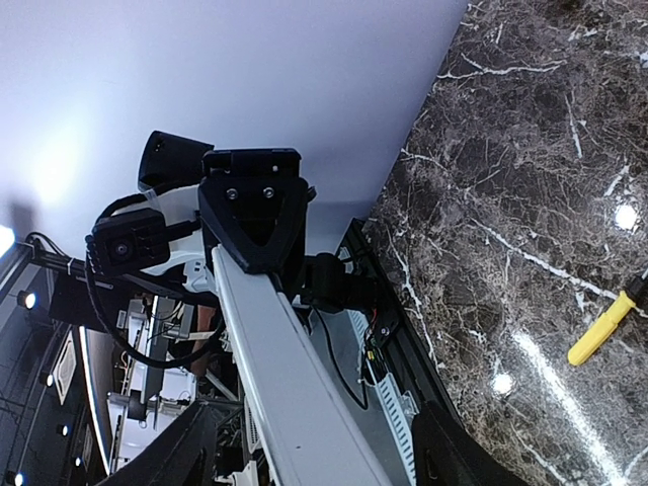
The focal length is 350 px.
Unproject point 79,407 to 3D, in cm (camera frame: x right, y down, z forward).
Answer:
(-359.0, 249.7, 406.0)

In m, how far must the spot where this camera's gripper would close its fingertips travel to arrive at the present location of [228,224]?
0.110

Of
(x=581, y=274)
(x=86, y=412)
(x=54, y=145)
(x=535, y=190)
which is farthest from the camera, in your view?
(x=86, y=412)

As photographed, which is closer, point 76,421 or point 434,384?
point 434,384

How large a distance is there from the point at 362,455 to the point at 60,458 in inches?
223.13

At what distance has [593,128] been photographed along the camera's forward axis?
269 mm

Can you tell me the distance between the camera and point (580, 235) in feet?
0.903

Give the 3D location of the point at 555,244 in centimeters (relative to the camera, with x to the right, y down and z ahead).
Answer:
(25.1, 0.0, 30.2)

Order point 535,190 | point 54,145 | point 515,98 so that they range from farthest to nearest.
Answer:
1. point 54,145
2. point 515,98
3. point 535,190

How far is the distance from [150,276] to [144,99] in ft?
1.034

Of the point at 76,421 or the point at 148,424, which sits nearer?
the point at 148,424

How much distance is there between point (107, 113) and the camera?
0.532m

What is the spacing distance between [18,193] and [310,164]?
658mm

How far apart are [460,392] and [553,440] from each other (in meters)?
0.143

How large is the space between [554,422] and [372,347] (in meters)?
0.358

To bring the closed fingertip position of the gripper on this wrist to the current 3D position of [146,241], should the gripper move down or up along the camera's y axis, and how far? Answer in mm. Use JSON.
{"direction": "up", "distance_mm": 54}

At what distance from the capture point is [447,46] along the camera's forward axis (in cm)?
55.1

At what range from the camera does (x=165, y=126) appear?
22.51 inches

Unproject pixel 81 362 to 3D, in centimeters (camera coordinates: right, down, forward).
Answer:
(-360.6, 184.1, 432.9)

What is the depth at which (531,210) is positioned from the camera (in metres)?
0.342

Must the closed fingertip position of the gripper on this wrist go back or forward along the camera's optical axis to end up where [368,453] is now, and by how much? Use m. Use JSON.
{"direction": "back", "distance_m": 0.017}

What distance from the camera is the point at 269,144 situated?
62.9 centimetres

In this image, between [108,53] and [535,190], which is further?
[108,53]

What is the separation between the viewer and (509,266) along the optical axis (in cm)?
35.6

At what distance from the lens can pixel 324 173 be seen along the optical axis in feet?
2.235

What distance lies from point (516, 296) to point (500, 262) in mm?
49

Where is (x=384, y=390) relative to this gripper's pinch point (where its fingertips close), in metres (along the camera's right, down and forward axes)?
(0.112, 0.183, 0.423)
